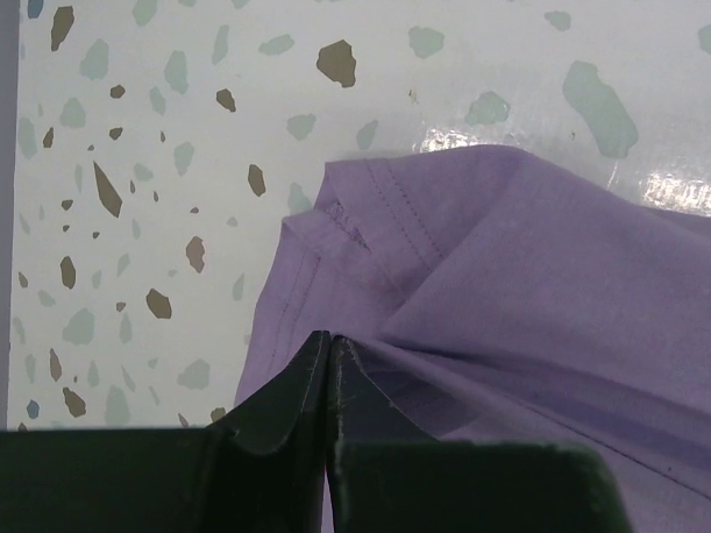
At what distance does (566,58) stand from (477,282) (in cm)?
7.4

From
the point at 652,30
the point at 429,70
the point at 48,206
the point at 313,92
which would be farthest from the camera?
the point at 48,206

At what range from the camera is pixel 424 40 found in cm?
15.6

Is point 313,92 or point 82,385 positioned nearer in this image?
point 313,92

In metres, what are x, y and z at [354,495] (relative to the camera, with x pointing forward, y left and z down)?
(0.031, 0.000, 0.016)

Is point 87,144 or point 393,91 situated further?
point 87,144

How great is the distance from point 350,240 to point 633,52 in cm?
10.8

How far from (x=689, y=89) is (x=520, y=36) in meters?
0.050

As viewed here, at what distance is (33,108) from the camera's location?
259 mm

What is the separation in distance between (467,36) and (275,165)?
0.088 metres

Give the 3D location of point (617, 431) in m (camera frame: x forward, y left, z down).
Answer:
(0.149, -0.087, 0.055)

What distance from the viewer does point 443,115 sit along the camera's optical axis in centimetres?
15.6

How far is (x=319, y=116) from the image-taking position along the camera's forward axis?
178 mm

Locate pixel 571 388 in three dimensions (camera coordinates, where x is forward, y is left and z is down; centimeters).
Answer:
(15.1, -7.3, 4.1)

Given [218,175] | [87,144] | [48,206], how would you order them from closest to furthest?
[218,175], [87,144], [48,206]

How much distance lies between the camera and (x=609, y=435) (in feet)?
0.493

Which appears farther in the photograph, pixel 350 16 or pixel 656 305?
pixel 350 16

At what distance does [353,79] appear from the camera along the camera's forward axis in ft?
0.556

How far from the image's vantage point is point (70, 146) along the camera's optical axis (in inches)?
9.76

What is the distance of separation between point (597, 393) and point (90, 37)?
28.1 centimetres

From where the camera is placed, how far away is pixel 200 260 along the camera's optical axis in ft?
0.704

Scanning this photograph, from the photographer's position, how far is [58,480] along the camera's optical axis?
0.031m

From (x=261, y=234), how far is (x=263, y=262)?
12 mm
